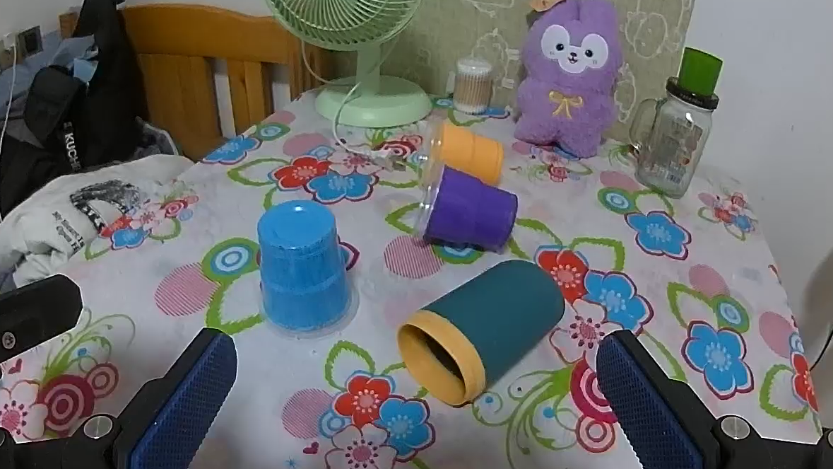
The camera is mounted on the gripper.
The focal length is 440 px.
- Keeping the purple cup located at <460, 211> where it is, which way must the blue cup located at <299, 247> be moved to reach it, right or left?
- Right
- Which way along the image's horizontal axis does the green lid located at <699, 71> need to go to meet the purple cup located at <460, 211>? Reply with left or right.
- Left
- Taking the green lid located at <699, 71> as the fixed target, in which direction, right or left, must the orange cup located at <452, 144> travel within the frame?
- Right
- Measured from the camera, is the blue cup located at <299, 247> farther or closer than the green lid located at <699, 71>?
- Closer
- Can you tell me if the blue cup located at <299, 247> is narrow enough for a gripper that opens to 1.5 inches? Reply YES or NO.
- NO
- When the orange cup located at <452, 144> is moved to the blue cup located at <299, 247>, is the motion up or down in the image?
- Down
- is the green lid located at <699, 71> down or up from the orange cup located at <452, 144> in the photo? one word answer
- Up
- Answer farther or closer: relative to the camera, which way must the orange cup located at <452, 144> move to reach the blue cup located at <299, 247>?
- Closer
